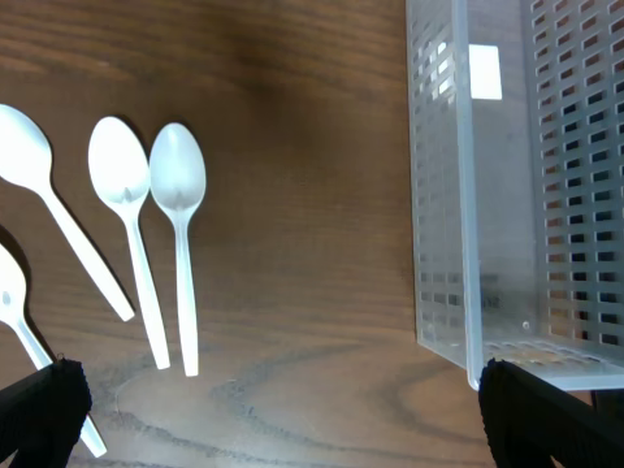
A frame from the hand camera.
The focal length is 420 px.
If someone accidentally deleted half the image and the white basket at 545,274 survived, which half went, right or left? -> Left.
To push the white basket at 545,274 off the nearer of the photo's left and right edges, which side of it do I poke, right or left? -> Left.
